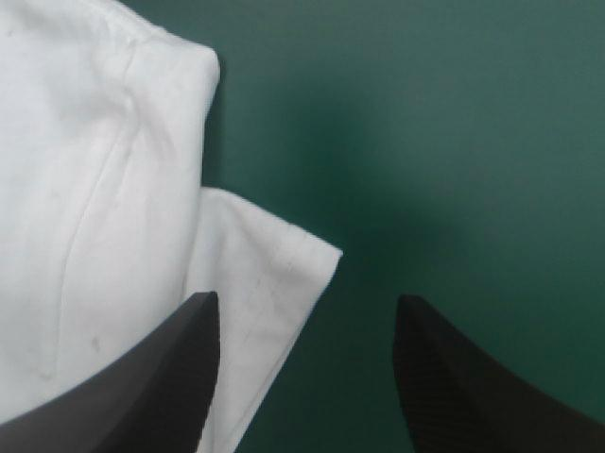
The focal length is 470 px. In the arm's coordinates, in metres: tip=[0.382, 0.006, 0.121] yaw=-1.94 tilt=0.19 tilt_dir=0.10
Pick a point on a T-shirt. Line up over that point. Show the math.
T-shirt: at (85, 189)
Going straight down, the gripper lands at: (315, 272)
Offset right in the picture: about -0.083 m
Offset up in the picture: about 0.027 m
Picture right, in the arm's axes = (cos(yaw), sin(yaw)) = (cos(-1.94), sin(-1.94)) = (-0.361, -0.933)
Picture up, in the arm's axes = (-sin(yaw), cos(yaw)) = (0.933, -0.361)
Move = offset right * picture right + offset up * picture up = -0.083 * (-0.361, -0.933) + 0.027 * (0.933, -0.361) = (0.055, 0.068) m
Target = tip + move = (0.382, 0.006) + (0.055, 0.068) = (0.437, 0.074) m
Length of the move = sqrt(0.055^2 + 0.068^2) = 0.087 m
Lined up to begin with (within 0.02 m)? 0.087 >= 0.02, so no
